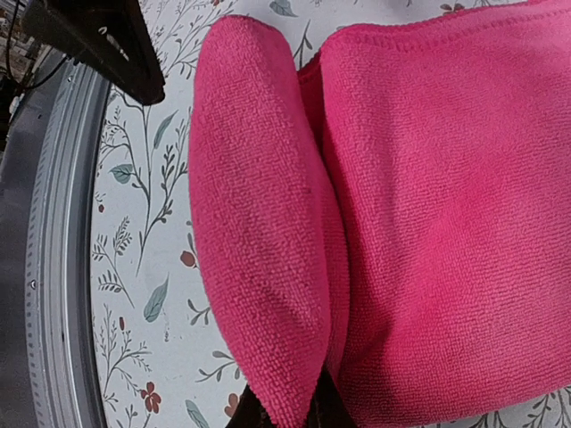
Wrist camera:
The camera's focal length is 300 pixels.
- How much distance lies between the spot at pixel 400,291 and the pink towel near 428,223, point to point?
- 2.3 centimetres
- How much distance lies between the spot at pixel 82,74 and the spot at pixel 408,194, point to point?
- 40.5 centimetres
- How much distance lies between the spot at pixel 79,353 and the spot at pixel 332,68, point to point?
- 26.3 centimetres
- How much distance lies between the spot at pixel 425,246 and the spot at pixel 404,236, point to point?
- 0.7 centimetres
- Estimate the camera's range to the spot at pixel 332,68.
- 10.4 centimetres
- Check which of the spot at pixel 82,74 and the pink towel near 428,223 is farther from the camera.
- The spot at pixel 82,74
